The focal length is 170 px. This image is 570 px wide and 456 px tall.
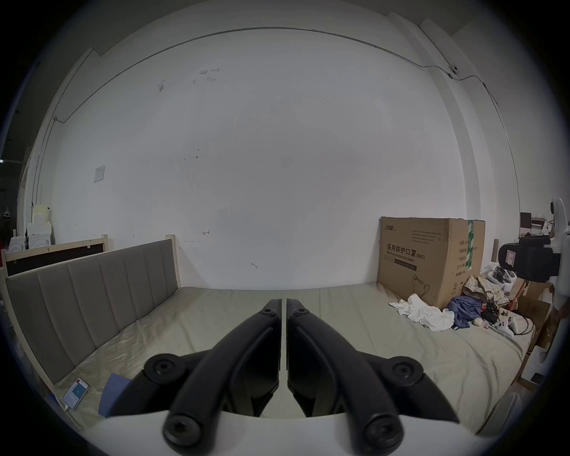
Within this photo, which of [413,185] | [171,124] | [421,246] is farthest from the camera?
[413,185]

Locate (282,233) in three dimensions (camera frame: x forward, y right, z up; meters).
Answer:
(1.118, -0.017, -0.029)

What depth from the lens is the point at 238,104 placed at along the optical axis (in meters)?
1.041

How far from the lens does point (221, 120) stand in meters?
1.043

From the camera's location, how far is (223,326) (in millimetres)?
652

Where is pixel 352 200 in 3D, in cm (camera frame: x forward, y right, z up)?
(112.8, 47.6, 20.0)

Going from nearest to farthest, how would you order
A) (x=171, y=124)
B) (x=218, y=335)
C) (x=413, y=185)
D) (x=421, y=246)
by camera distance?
(x=218, y=335) < (x=421, y=246) < (x=171, y=124) < (x=413, y=185)

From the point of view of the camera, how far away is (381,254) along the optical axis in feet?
3.764

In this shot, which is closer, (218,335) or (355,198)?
(218,335)

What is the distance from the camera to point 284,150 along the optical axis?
1.084 metres

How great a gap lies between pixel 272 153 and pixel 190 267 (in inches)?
39.34

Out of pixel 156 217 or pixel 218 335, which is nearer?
pixel 218 335

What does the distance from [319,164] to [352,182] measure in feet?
0.886

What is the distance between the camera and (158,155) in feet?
3.337

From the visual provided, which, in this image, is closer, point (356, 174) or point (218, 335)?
point (218, 335)

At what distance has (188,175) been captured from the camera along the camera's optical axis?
105.5 centimetres

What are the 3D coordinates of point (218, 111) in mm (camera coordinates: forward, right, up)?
(1035, -517, 907)

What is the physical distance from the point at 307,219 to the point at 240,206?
46.0cm

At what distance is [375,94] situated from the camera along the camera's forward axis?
1080 millimetres

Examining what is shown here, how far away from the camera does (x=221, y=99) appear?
3.374ft

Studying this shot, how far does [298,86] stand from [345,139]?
0.605 metres

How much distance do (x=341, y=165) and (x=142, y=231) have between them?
1.622 meters

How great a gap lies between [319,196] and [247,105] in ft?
2.928
